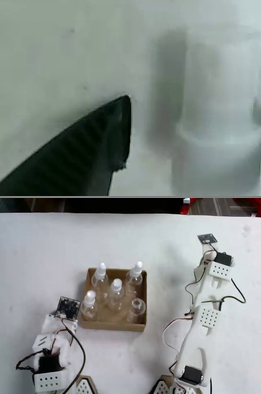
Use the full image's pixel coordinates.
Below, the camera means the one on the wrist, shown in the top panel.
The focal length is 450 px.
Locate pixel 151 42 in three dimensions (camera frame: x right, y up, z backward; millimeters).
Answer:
(6, 15, -118)

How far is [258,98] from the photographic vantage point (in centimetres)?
12.3

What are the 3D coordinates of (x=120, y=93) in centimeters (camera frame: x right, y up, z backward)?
(-0.3, 0.1, -12.3)

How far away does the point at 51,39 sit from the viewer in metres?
0.119

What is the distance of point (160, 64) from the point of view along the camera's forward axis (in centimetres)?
12.0

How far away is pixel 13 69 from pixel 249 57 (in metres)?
0.062

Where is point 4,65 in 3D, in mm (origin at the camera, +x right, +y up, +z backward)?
(-33, 9, -121)

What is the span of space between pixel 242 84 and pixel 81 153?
0.042 m

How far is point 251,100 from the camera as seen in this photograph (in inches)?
4.36

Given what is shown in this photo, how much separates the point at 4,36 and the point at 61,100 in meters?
0.022

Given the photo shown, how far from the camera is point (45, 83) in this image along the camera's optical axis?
0.402 feet

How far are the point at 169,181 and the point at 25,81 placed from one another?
0.050 meters

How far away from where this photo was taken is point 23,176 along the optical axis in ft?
0.338

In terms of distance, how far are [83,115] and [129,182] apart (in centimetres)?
2.4

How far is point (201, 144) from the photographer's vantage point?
0.111m

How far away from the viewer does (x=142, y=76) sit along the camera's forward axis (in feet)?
0.398

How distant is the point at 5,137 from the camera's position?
12.8 centimetres

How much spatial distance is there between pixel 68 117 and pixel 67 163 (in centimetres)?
2.2
